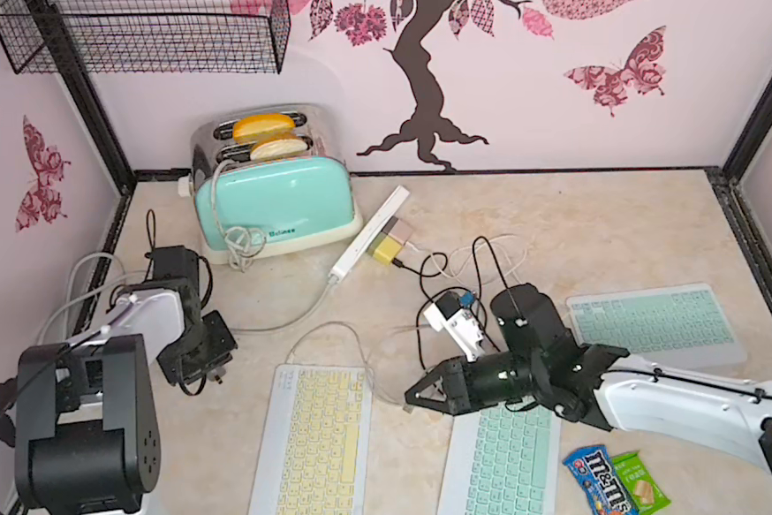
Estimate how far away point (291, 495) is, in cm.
85.2
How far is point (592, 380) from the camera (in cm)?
63.8
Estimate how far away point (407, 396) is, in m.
0.81
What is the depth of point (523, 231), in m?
1.14
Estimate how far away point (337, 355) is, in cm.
99.8
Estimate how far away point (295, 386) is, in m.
0.95
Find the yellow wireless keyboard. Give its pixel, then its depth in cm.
(310, 477), 87.0 cm
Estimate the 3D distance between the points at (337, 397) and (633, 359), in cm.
45.6
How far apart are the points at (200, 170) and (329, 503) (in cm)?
54.1
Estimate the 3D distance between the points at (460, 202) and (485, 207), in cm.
4.7
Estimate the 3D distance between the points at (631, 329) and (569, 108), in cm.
41.8
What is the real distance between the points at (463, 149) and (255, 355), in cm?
54.7
